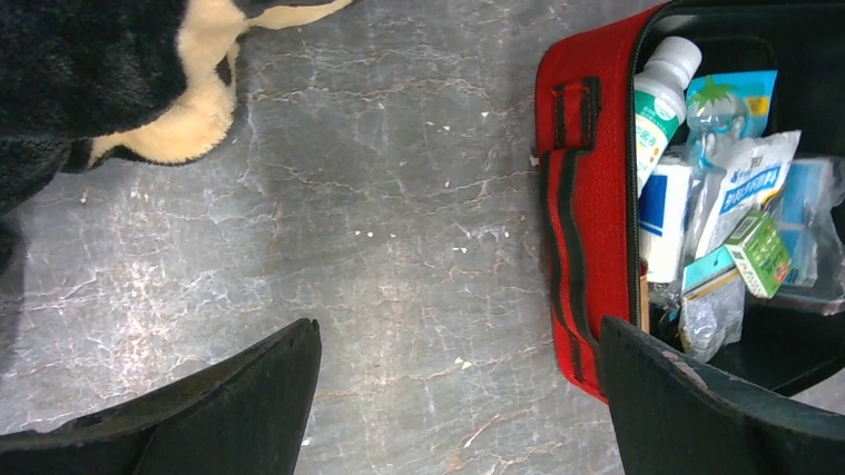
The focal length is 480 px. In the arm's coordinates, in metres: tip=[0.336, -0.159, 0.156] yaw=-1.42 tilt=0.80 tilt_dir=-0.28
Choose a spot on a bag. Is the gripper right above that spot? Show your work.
Bag: pixel (844, 49)
Going straight down, the gripper lands at: (361, 260)
Gap right in the picture ≈ 0.309 m
Gap up in the picture ≈ 0.130 m
Picture right, in the arm's axes = (cos(yaw), sin(yaw)) = (cos(-1.42), sin(-1.42)) = (0.150, -0.989)
Picture up, in the arm's axes = (-sin(yaw), cos(yaw)) = (0.989, 0.150)
Move = gap right * picture right + gap up * picture up = 0.309 * (0.150, -0.989) + 0.130 * (0.989, 0.150) = (0.175, -0.286) m
Target = tip + move = (0.336, -0.159) + (0.175, -0.286) = (0.511, -0.445) m
Distance to move = sqrt(0.175^2 + (-0.286)^2) = 0.335 m
Lined up (within 0.02 m)? 0.335 >= 0.02, so no
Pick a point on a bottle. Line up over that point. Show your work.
Bottle: pixel (661, 83)
Going straight down, the gripper lands at: (361, 260)
Gap right in the picture ≈ 0.169 m
Gap up in the picture ≈ 0.101 m
Picture right, in the arm's axes = (cos(yaw), sin(yaw)) = (cos(-1.42), sin(-1.42)) = (0.150, -0.989)
Picture up, in the arm's axes = (-sin(yaw), cos(yaw)) = (0.989, 0.150)
Move = gap right * picture right + gap up * picture up = 0.169 * (0.150, -0.989) + 0.101 * (0.989, 0.150) = (0.125, -0.152) m
Target = tip + move = (0.336, -0.159) + (0.125, -0.152) = (0.461, -0.311) m
Distance to move = sqrt(0.125^2 + (-0.152)^2) = 0.197 m
Lined up to begin with (within 0.02 m)? 0.197 >= 0.02, so no
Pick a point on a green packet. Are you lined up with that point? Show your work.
Green packet: pixel (756, 247)
Going straight down, the gripper lands at: (361, 260)
Gap right in the picture ≈ 0.261 m
Gap up in the picture ≈ 0.000 m
Picture right, in the arm's axes = (cos(yaw), sin(yaw)) = (cos(-1.42), sin(-1.42)) = (0.150, -0.989)
Picture up, in the arm's axes = (-sin(yaw), cos(yaw)) = (0.989, 0.150)
Move = gap right * picture right + gap up * picture up = 0.261 * (0.150, -0.989) + 0.000 * (0.989, 0.150) = (0.039, -0.258) m
Target = tip + move = (0.336, -0.159) + (0.039, -0.258) = (0.375, -0.417) m
Distance to move = sqrt(0.039^2 + (-0.258)^2) = 0.261 m
Lined up (within 0.02 m)? 0.261 >= 0.02, so no
